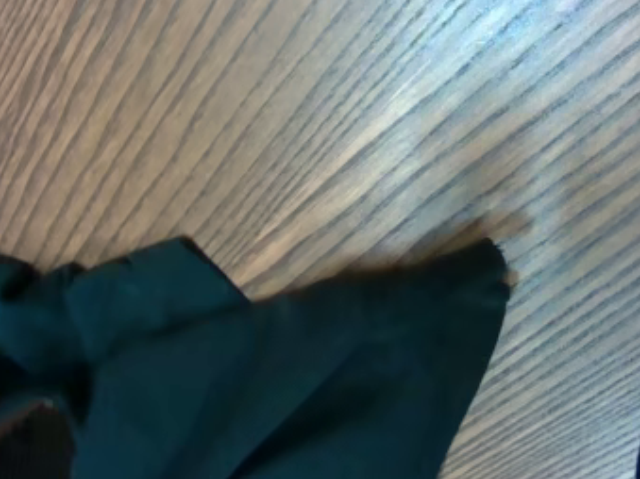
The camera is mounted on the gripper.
From where the camera is, is pixel (597,332) the more distant one compared to pixel (136,53)?

No

From where the camera is, is pixel (40,36) the more distant one compared to pixel (359,170)?

Yes

Give me the range from the camera to pixel (472,172). [inches] Reply in plain English.

About 7.6 inches from the camera.

Please determine how far apart pixel (40,36) and pixel (359,170) are. [inches] Reply in plain English.

Straight line: 5.8 inches.

In the actual world, pixel (472,172) is how far from pixel (136,53) (inches)? Reply in plain English.

That's roughly 5.3 inches.

So how far away from us is pixel (537,195) in this picture (inches)? Reply in plain English.

Around 7.3 inches.

